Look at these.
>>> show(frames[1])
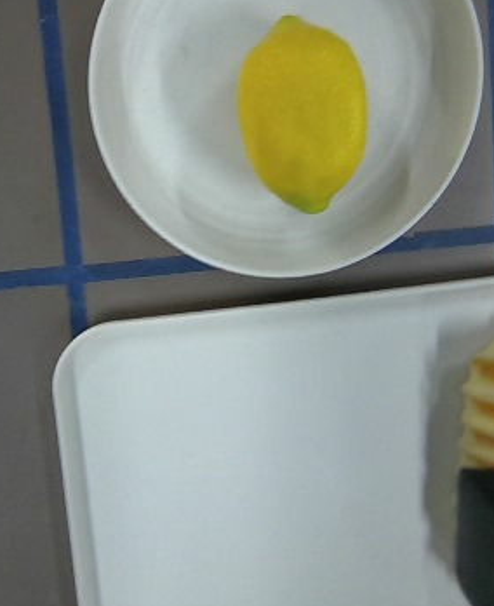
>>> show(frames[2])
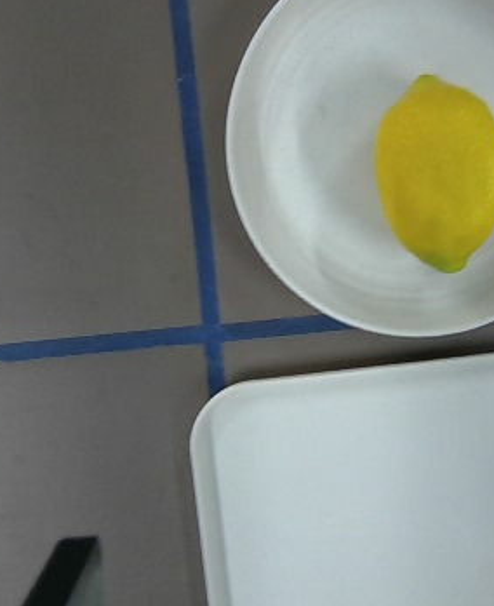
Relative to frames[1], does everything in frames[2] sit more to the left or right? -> right
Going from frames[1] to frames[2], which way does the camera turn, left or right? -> left
